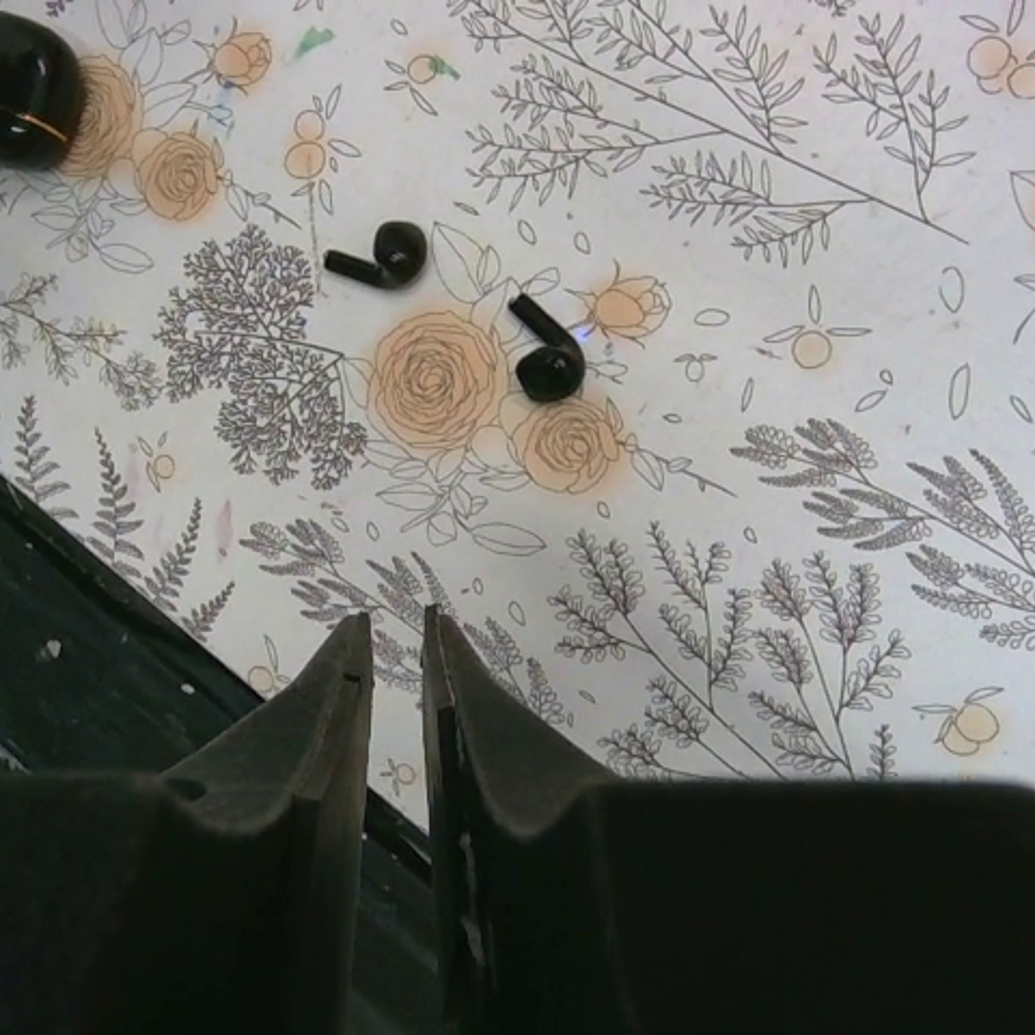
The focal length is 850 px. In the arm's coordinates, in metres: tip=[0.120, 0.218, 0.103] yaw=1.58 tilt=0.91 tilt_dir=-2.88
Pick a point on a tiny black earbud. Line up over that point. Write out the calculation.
Tiny black earbud: pixel (548, 371)
Spot straight below the gripper: (500, 597)
Gap right in the image ≈ 0.015 m
Gap up in the image ≈ 0.060 m
Image right, in the arm's axes = (cos(yaw), sin(yaw)) = (cos(1.58), sin(1.58)) = (-0.009, 1.000)
Image up, in the arm's axes = (-sin(yaw), cos(yaw)) = (-1.000, -0.009)
Move = gap right × image right + gap up × image up = 0.015 × (-0.009, 1.000) + 0.060 × (-1.000, -0.009) = (-0.060, 0.014) m
New position = tip + move = (0.120, 0.218) + (-0.060, 0.014) = (0.060, 0.232) m
Length of the move = √((-0.060)² + 0.014²) = 0.062 m
Lined up before moving (within 0.02 m)? 0.062 ≥ 0.02, so no
